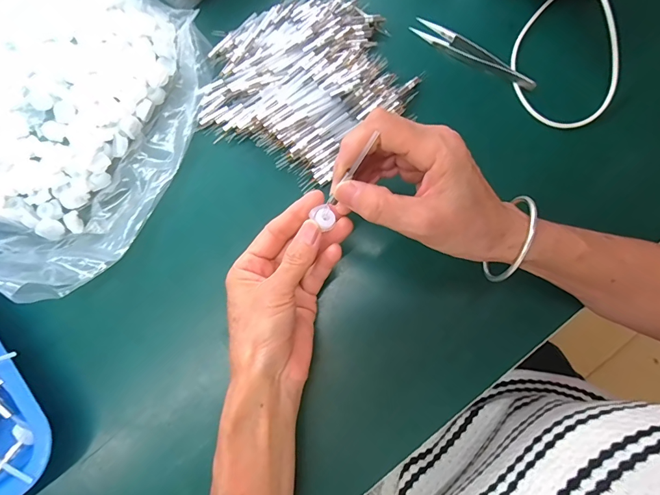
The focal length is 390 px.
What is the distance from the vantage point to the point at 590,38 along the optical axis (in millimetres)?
356

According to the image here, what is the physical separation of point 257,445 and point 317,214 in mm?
156

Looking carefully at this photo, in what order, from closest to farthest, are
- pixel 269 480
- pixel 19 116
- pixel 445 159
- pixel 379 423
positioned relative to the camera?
pixel 445 159
pixel 269 480
pixel 379 423
pixel 19 116

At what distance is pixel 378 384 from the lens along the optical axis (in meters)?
0.316

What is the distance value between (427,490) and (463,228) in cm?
25.2

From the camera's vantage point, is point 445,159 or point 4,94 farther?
point 4,94

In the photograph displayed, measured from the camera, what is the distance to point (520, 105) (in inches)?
14.15

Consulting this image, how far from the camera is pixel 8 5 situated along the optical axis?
1.207 ft

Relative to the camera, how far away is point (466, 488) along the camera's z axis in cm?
28.3

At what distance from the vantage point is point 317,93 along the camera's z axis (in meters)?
0.332

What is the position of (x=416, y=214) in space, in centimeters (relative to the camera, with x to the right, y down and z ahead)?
(5.1, -2.0, 22.7)

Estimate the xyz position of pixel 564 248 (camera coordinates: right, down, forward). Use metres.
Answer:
(0.155, 0.001, 0.256)

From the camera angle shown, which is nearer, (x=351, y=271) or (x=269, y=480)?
(x=269, y=480)

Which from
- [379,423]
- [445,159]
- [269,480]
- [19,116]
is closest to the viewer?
[445,159]

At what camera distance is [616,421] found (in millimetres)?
244

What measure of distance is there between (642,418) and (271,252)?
26.1cm

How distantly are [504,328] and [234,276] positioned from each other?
0.218 m

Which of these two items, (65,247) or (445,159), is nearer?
(445,159)

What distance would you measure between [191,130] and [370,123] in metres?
0.197

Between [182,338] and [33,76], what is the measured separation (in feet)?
0.918

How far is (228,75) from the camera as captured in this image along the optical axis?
34.8 cm

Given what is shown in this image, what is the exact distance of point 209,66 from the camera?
343 mm

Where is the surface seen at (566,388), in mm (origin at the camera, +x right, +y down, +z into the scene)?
(238, 142, 389)
